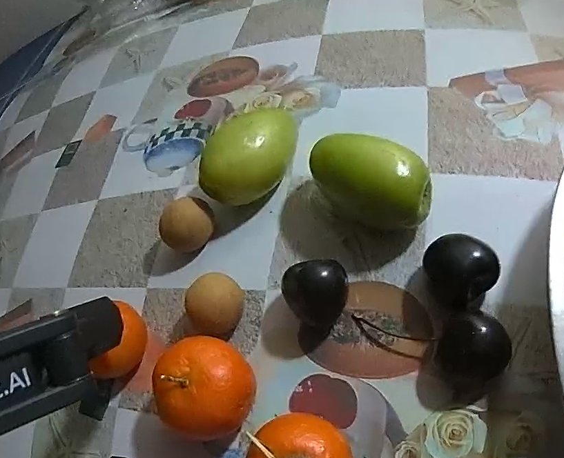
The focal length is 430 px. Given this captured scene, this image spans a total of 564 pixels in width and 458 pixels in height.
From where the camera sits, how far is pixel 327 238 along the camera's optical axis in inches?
7.36

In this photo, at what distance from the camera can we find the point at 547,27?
217mm

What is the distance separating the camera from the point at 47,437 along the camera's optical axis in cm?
18.6

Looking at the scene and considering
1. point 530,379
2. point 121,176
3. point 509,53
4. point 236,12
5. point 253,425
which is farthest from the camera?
point 236,12

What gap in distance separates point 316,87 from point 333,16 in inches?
3.19

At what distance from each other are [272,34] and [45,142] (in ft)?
0.703

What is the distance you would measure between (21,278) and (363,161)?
0.240 m

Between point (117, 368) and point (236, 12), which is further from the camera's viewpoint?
point (236, 12)

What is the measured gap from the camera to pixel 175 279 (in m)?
0.204

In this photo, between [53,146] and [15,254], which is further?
[53,146]

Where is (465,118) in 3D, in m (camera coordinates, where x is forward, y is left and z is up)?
(0.197, -0.090, 0.061)

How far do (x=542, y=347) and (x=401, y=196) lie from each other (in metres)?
0.078

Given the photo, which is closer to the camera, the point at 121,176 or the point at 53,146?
the point at 121,176

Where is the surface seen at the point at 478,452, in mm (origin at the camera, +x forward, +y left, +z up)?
(121, -69, -75)

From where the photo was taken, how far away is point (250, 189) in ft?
0.627

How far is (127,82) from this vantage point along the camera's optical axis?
32.8cm

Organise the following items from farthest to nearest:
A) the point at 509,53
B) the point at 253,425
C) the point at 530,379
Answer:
the point at 509,53, the point at 253,425, the point at 530,379

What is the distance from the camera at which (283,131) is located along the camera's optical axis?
195mm

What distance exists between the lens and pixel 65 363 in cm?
8.3

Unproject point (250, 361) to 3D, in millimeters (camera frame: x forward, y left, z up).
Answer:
(169, 14, -54)

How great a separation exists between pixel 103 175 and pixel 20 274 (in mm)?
91

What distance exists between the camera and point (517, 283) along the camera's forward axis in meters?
0.148

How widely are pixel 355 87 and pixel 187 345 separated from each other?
16.7 cm
